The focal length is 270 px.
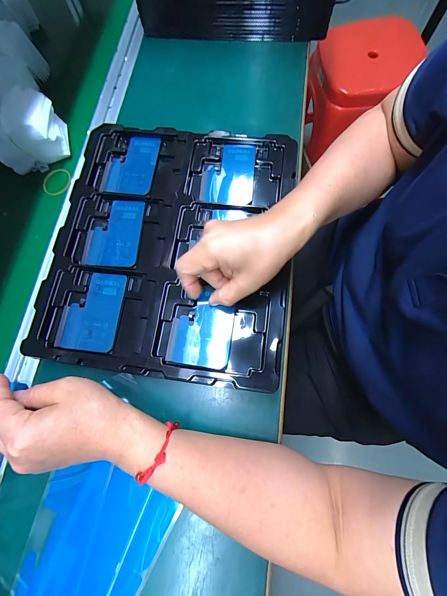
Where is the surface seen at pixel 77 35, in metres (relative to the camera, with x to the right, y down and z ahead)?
(-0.489, -0.881, 0.918)

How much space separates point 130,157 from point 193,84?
21.4 centimetres

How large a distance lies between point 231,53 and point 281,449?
2.049 ft

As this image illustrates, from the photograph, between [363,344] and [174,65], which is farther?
[174,65]

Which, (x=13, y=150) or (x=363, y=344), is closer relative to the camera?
(x=363, y=344)

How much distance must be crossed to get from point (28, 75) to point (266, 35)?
1.285 ft

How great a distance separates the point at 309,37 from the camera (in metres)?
0.457

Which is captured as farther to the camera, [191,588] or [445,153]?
[191,588]

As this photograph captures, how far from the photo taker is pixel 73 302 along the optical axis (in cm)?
31.8

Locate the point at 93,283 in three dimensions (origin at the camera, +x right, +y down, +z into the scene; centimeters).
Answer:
(-15.4, -1.7, 32.3)

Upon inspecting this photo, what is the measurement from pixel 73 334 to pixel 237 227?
8.54 inches

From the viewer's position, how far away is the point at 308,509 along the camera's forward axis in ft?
0.752

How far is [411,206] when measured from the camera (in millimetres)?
245

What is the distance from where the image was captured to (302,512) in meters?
0.227

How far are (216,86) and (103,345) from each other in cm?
46.3

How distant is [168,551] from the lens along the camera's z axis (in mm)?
276

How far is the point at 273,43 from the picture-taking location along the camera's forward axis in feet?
1.562

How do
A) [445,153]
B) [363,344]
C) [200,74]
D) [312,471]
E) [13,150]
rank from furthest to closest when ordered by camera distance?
[200,74]
[13,150]
[363,344]
[312,471]
[445,153]

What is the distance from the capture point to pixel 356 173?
0.937 feet

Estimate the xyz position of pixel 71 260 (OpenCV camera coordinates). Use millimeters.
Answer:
(-180, -44, 325)

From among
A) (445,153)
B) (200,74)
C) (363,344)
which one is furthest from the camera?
(200,74)

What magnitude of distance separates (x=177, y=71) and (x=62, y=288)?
1.383 feet

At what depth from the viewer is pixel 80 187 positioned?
353 mm
